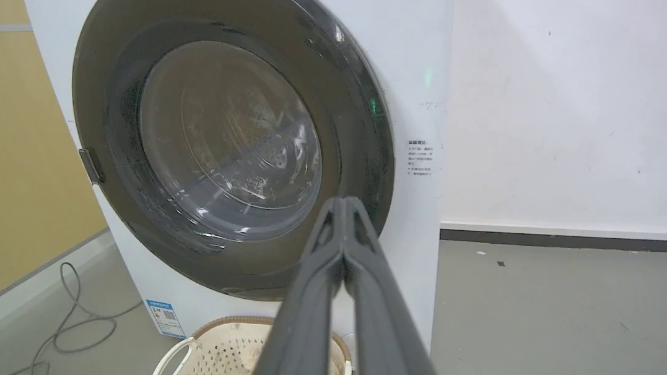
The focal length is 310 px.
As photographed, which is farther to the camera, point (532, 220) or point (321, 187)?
point (532, 220)

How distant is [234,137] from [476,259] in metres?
0.77

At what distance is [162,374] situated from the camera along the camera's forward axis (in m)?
0.49

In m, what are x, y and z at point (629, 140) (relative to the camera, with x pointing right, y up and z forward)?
(0.762, 0.122, 0.741)

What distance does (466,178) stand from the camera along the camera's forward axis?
2.913 feet

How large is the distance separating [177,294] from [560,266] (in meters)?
0.99

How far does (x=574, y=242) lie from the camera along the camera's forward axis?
0.88 metres

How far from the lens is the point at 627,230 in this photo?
0.83m

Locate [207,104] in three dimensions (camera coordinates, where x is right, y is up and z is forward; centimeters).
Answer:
(-19.4, 12.8, 47.5)

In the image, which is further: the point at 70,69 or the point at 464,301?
the point at 464,301

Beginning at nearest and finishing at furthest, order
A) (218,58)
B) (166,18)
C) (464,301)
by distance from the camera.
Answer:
(166,18)
(218,58)
(464,301)

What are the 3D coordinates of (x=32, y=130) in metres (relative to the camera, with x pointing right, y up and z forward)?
(-0.920, 0.176, 0.908)

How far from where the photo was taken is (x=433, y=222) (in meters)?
0.41

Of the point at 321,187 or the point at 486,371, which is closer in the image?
the point at 321,187

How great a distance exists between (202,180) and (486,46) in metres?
0.72

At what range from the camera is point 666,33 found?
2.070ft

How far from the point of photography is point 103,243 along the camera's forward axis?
3.742 ft

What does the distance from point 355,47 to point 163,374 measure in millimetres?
575

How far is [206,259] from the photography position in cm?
52.6

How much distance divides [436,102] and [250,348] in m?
0.56

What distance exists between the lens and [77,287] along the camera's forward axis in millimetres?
969

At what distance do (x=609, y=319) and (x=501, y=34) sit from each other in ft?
2.35

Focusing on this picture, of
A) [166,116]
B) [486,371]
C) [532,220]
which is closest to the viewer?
[166,116]
